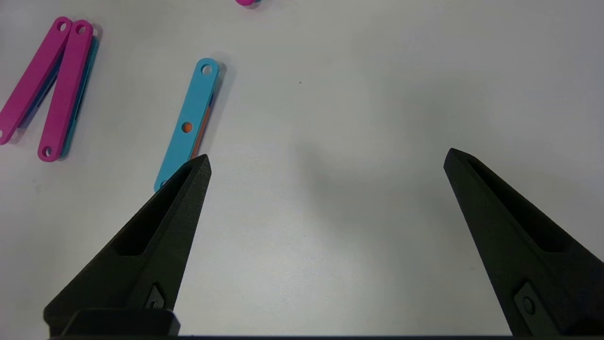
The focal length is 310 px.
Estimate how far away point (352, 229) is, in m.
0.230
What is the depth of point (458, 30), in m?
0.238
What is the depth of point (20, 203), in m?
0.272
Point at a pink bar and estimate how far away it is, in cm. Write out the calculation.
Position in the image: (80, 34)
Endpoints: (47, 161), (84, 20)
Span in the image = √((84 - 47)² + (161 - 20)²) = 146 px
Real span ≈ 12.8 cm
Depth = focal length × real span / span in the image = 310 × 12.8 / 146 = 27.2 cm
